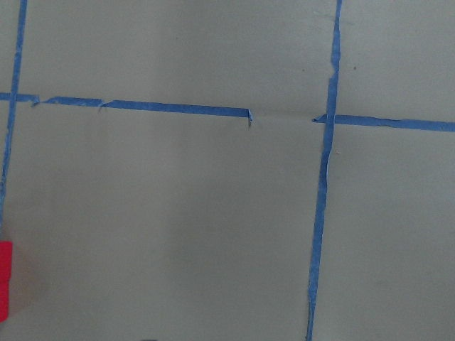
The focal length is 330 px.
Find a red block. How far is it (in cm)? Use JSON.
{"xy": [5, 245], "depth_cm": 40.7}
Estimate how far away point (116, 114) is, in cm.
40.1
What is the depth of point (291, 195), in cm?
36.5
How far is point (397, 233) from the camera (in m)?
0.347
